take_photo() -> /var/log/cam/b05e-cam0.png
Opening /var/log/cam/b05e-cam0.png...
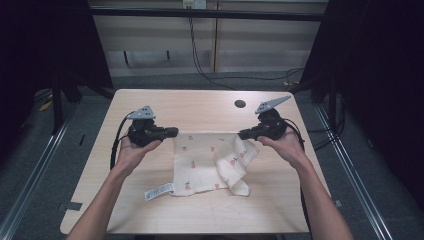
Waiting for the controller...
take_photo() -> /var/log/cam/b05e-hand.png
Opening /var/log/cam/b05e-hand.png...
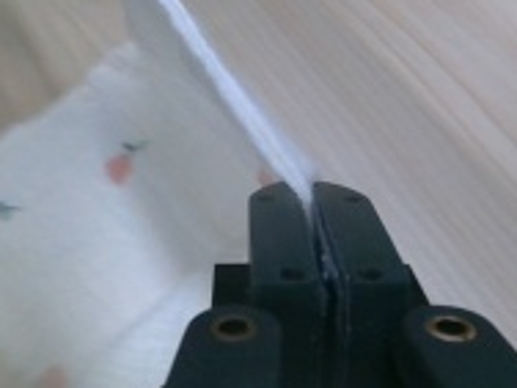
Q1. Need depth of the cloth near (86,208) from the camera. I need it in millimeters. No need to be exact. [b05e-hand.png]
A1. 287

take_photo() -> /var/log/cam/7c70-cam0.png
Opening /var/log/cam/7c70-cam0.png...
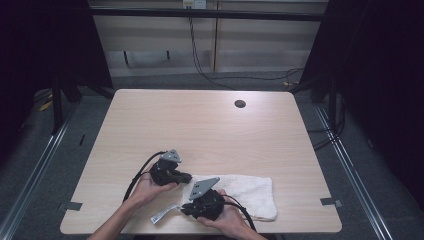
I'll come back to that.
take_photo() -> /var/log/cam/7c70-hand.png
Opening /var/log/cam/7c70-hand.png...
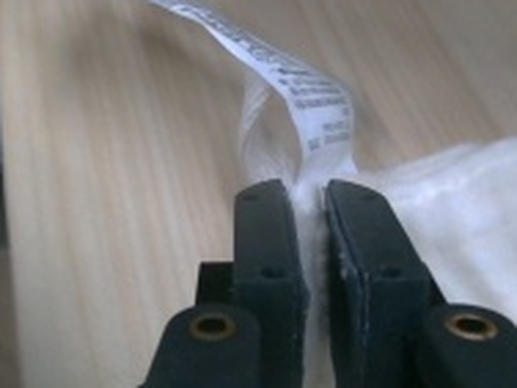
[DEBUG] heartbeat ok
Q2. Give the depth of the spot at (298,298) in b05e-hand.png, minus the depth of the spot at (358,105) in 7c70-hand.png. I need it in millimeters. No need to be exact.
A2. -60

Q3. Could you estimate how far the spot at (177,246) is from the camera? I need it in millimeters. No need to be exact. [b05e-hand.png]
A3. 269

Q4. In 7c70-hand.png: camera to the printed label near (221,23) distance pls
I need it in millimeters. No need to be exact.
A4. 144

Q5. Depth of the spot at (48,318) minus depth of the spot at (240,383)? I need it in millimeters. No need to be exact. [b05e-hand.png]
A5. 203

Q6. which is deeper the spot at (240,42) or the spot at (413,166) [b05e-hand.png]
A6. spot at (240,42)

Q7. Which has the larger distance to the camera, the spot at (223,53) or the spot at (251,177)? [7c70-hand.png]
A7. spot at (223,53)

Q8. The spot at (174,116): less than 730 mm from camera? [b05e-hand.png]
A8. yep

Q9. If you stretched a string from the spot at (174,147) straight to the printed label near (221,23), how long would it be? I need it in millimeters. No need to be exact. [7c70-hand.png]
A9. 32

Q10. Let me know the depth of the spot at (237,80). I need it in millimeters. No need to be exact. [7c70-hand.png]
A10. 146

